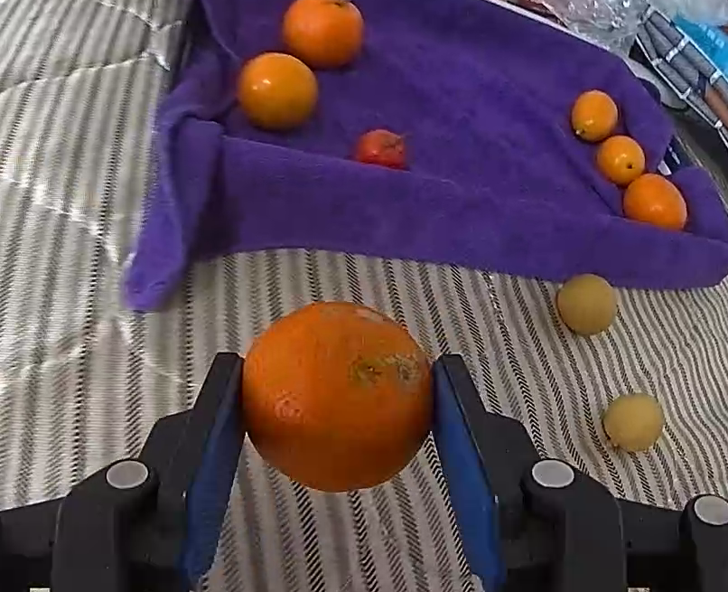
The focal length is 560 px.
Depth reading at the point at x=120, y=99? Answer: 22.0 centimetres
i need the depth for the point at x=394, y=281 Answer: 21.9 centimetres
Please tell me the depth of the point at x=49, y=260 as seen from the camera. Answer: 16.7 centimetres
